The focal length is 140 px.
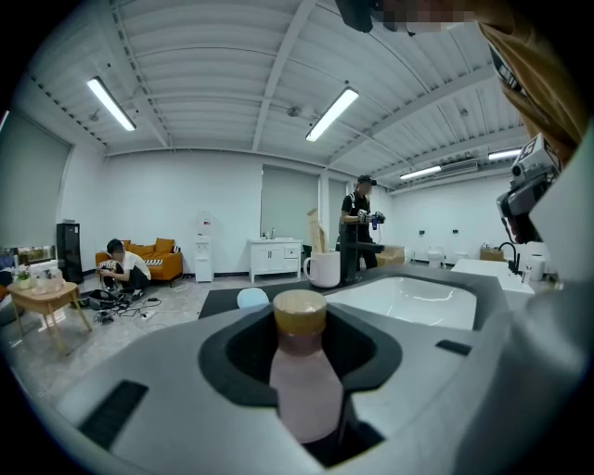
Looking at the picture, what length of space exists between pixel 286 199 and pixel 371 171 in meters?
2.715

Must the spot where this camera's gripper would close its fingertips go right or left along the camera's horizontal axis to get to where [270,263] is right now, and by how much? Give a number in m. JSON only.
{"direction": "left", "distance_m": 0.495}

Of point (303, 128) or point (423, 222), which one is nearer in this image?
point (303, 128)

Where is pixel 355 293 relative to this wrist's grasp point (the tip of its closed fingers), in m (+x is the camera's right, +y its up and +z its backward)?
(0.151, -0.100, -0.241)

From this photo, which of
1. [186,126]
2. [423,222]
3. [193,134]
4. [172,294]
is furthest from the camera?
[423,222]

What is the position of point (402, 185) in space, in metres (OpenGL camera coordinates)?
(3.606, 1.802, -4.012)

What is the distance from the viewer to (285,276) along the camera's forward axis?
2.696 meters

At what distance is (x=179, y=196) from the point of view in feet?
7.204

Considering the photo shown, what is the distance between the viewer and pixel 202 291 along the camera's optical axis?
1.805 meters

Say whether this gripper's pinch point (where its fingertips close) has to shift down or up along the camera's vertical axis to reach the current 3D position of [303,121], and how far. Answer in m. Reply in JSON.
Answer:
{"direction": "up", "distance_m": 2.012}

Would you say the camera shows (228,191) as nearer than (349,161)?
Yes

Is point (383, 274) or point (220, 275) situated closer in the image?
point (383, 274)

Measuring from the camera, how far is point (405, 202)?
13.391 ft

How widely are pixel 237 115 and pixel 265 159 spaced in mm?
1171

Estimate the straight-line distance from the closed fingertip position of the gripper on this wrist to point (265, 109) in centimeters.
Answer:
236.9

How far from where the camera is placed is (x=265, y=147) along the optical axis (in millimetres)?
2622

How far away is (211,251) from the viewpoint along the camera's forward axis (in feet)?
7.440

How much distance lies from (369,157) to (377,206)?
1811 mm

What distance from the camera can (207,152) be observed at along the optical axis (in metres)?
2.353

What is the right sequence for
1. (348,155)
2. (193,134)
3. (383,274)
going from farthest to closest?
(348,155)
(193,134)
(383,274)

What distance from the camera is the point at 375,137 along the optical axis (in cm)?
207.6

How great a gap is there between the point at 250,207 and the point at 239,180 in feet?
1.994

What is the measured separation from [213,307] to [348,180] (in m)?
4.286

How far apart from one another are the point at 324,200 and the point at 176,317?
11.675 feet

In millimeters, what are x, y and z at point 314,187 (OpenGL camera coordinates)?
(422, 1261, -3444)

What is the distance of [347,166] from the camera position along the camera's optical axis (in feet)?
11.388

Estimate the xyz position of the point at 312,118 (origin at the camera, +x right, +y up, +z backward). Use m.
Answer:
(0.241, 1.949, -1.881)
